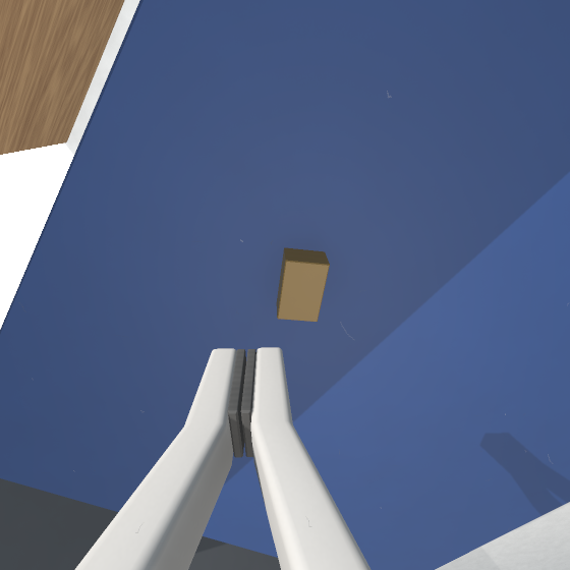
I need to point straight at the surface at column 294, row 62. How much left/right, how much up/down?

20 millimeters right, then 91 millimeters up

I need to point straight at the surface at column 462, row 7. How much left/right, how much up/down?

104 millimeters right, then 114 millimeters up

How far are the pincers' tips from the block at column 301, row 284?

About 116 millimeters

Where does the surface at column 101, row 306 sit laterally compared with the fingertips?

120 millimeters left

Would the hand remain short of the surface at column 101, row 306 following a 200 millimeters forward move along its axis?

No

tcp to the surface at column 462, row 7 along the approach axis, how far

About 132 millimeters

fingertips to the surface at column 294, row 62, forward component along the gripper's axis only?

About 131 millimeters

